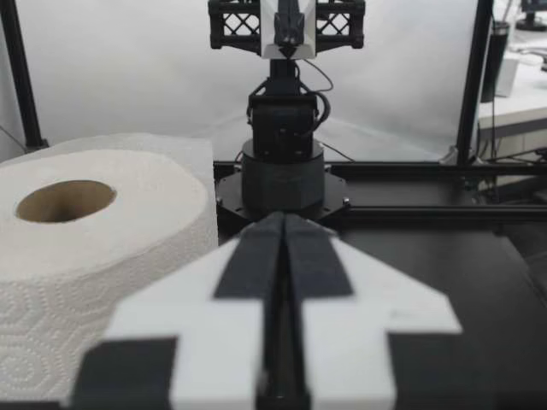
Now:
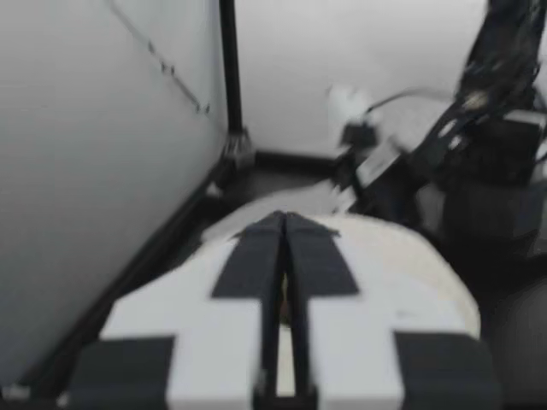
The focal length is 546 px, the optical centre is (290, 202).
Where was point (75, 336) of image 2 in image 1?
out of view
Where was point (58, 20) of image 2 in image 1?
out of view
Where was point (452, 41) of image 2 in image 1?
[237, 55]
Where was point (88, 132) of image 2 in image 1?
out of view
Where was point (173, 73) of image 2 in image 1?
out of view
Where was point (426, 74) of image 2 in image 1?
[219, 86]
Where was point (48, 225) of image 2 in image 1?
out of view
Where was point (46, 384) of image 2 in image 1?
out of view
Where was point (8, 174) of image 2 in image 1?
out of view
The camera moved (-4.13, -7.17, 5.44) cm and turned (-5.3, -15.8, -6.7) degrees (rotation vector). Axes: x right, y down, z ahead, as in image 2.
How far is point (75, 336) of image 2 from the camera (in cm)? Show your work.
Same point in image 1: out of view, so can't triangulate
Estimated depth ≈ 50.6 cm
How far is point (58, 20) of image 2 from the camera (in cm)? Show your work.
Same point in image 1: out of view, so can't triangulate
Estimated depth ≈ 45.6 cm
